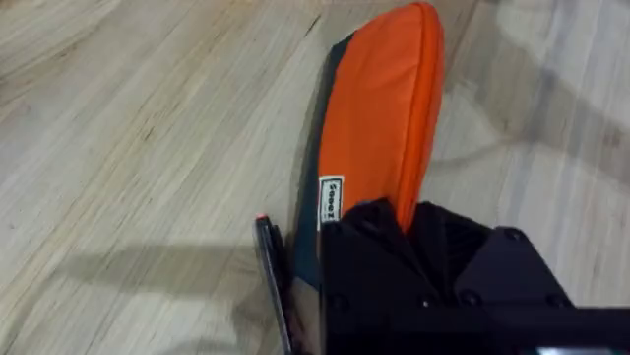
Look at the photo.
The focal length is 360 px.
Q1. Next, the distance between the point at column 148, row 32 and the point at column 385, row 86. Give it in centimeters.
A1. approx. 20.1 centimetres

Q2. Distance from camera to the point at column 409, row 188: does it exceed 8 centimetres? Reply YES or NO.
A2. YES

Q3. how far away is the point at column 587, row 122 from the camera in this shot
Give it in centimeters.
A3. approx. 38.3 centimetres

